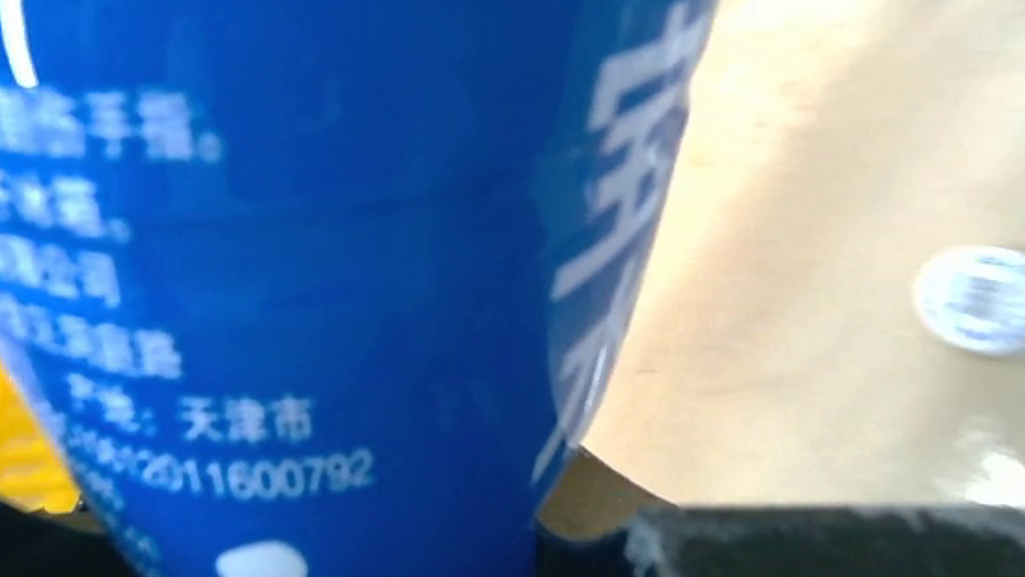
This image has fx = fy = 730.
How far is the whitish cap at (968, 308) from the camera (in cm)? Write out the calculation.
Physical size: about 3.0 cm
Edge pixels: (968, 247), (968, 350)
Size in pixels = 350 - 247 = 103 px
Depth = focal length * physical size / size in pixels = 730 * 3.0 / 103 = 21.3 cm
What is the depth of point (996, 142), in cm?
20.9
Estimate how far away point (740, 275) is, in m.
0.270
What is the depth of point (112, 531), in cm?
6.0
